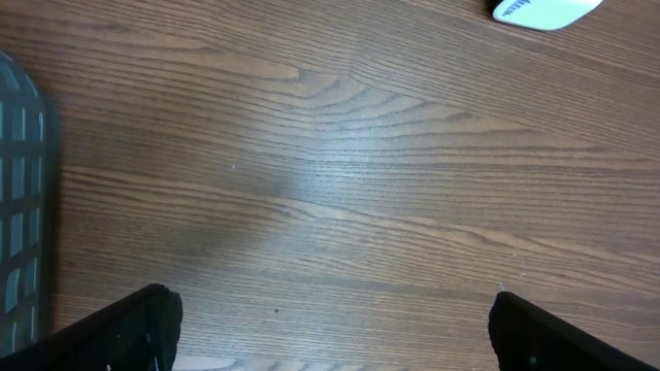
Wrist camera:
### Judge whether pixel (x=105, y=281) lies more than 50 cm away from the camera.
No

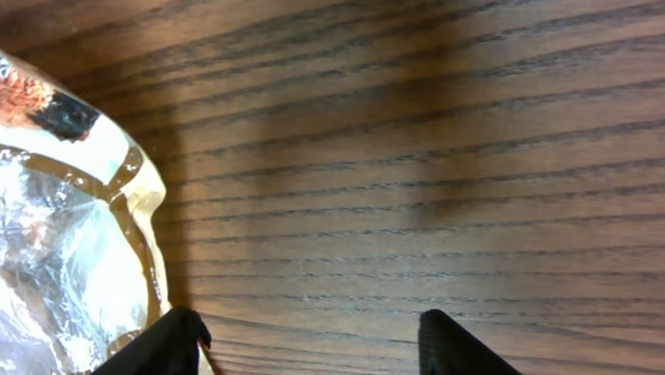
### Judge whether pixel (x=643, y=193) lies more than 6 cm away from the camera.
Yes

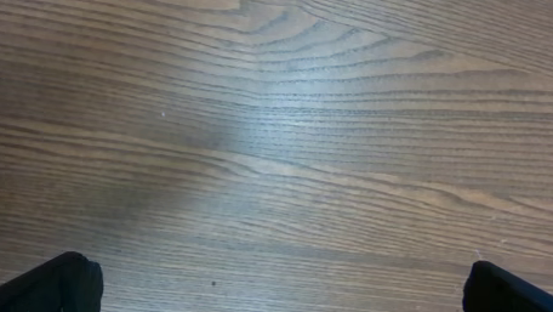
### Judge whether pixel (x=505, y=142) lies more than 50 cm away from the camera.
No

